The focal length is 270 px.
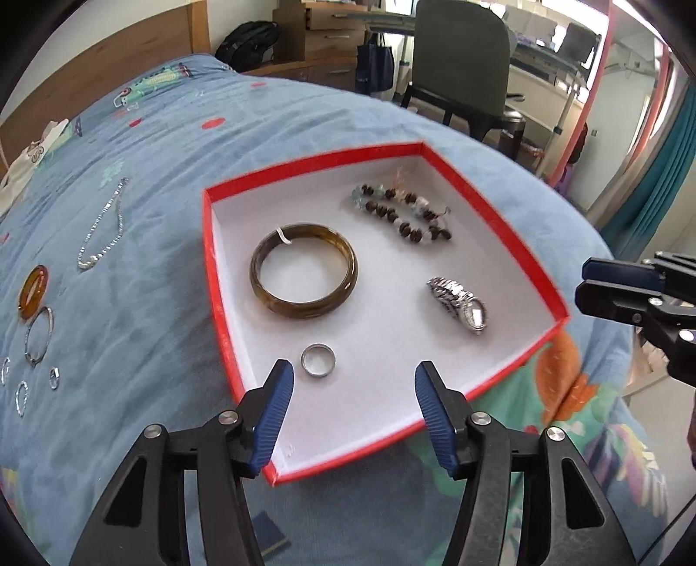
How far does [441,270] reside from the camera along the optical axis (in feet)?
0.633

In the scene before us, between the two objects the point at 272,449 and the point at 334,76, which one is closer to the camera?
the point at 272,449

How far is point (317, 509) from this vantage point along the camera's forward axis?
0.107m

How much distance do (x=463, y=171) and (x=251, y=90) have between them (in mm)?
553

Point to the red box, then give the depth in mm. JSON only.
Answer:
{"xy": [492, 209], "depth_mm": 181}

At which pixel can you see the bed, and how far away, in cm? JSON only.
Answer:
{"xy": [144, 244], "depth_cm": 18.2}

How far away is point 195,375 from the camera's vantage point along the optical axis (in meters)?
0.134

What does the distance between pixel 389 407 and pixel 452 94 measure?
1.056 meters

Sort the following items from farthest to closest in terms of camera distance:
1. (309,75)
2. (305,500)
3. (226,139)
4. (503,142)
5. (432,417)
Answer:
(309,75) → (503,142) → (226,139) → (305,500) → (432,417)

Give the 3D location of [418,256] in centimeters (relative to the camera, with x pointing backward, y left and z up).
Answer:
(-19.8, -5.0, 3.0)

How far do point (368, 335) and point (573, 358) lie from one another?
0.165m

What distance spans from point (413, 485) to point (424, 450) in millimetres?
21

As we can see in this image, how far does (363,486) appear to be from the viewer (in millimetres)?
116

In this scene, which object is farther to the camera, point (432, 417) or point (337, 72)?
point (337, 72)

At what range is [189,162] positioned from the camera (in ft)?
0.855

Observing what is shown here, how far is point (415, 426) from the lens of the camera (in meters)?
0.109

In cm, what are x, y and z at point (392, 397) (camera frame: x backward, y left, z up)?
(-14.8, -2.3, -5.9)

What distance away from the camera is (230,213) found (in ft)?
0.652

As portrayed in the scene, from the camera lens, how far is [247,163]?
25.5cm
